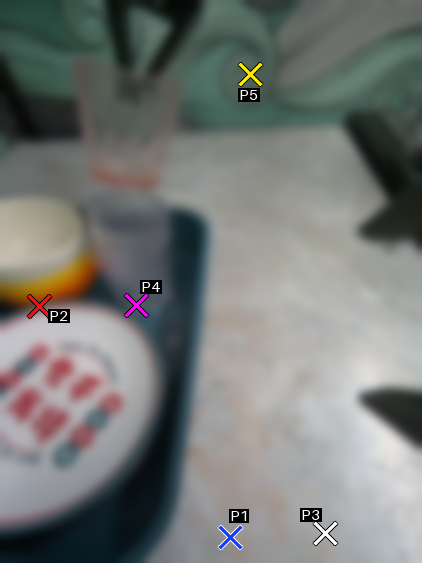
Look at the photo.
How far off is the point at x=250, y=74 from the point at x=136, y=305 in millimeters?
618 millimetres
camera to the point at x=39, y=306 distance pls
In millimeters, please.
295 millimetres
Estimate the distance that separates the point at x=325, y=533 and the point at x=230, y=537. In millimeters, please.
67 millimetres
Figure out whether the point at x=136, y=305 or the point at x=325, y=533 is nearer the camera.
The point at x=325, y=533
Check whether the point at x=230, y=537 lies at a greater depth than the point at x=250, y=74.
No
